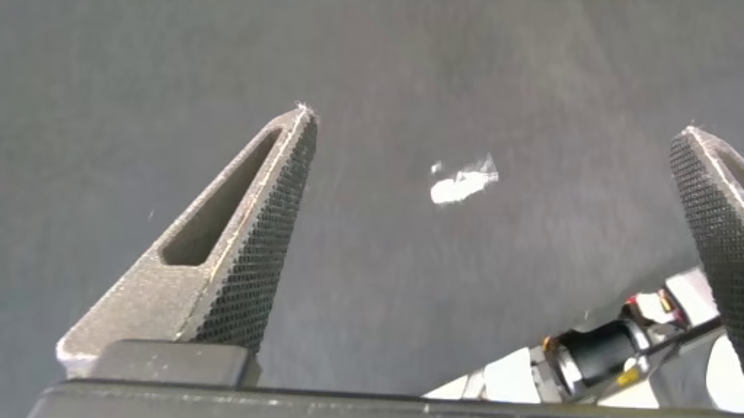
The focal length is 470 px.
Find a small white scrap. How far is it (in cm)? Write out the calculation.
Pixel: (471, 181)
Opposite edges: (432, 201), (494, 167)
Apparent span = √((494 - 432)² + (201 - 167)²) = 71 px
True span ≈ 6.0 cm
Distance = focal length · true span / apparent span = 470 · 6.0 / 71 = 39.7 cm
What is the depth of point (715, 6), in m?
0.444
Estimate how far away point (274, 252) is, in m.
0.098
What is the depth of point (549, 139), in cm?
41.0
